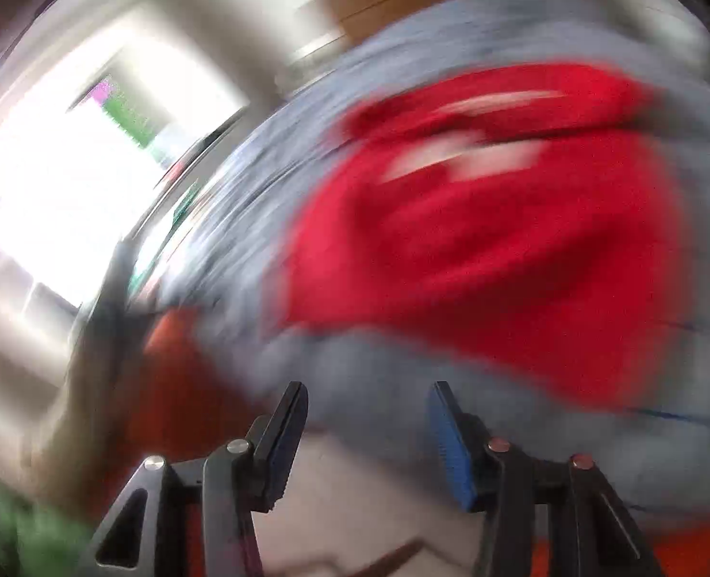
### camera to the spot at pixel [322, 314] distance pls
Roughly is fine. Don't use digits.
Two hundred fifty-one millimetres.

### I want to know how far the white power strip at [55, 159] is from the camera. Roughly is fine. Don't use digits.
White power strip not visible.

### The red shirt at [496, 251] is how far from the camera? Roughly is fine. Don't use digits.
One hundred seventy-one millimetres.

